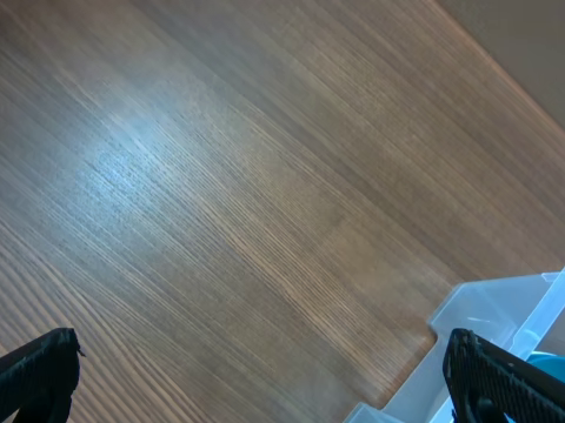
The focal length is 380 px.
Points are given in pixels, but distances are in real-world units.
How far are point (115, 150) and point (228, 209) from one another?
11.9 centimetres

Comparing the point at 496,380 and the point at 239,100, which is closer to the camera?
the point at 496,380

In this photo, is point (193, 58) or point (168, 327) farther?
point (193, 58)

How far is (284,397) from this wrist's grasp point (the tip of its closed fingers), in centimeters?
28.6

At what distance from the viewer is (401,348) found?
38.0 centimetres

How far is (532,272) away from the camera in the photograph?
43.0 centimetres

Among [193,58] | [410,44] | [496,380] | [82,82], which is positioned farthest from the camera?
[410,44]

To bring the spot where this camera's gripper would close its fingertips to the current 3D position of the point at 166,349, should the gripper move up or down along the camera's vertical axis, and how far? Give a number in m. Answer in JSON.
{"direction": "down", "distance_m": 0.088}

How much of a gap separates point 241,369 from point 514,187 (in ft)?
1.181

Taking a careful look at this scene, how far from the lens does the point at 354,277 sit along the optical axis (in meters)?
0.382

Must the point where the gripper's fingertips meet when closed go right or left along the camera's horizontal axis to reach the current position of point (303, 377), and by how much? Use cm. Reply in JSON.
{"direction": "right", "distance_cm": 2.4}

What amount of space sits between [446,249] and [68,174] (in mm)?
381

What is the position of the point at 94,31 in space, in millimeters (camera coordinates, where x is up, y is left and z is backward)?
(177, 184, -364)

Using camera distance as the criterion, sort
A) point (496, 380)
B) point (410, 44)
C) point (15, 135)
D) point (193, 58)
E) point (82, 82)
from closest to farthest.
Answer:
point (496, 380)
point (15, 135)
point (82, 82)
point (193, 58)
point (410, 44)

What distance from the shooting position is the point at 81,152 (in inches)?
13.46

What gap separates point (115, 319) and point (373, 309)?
0.241 m

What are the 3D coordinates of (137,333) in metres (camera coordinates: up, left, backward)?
(-0.106, 0.127, -0.327)

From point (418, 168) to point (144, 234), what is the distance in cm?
29.1

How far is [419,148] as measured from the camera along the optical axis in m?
0.424

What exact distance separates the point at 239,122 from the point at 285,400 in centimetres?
26.7

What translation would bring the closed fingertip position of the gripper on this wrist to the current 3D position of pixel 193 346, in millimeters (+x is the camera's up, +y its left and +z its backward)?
(-86, 74, -241)

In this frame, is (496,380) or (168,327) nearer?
(496,380)

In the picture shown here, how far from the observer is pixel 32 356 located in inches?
2.94

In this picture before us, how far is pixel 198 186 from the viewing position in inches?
14.23

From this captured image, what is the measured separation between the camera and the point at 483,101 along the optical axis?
1.493 feet

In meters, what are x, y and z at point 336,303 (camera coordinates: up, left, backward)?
(-0.090, -0.051, -0.373)

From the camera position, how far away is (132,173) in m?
0.349
